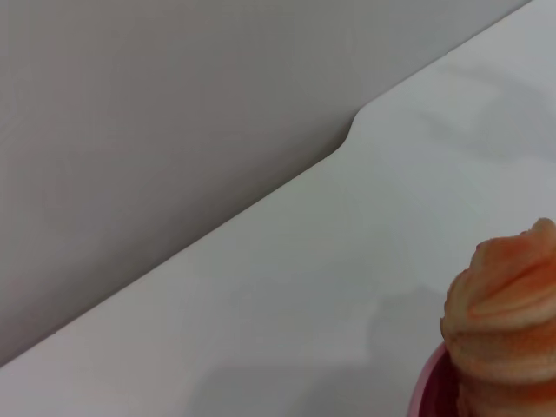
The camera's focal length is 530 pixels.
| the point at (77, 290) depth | 0.369 metres. |
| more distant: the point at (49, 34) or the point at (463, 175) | The point at (463, 175). |
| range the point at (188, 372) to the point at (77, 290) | 0.106 metres. |
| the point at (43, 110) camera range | 0.274 metres. |
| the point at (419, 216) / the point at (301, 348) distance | 0.130 metres. |
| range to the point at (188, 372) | 0.321 metres. |
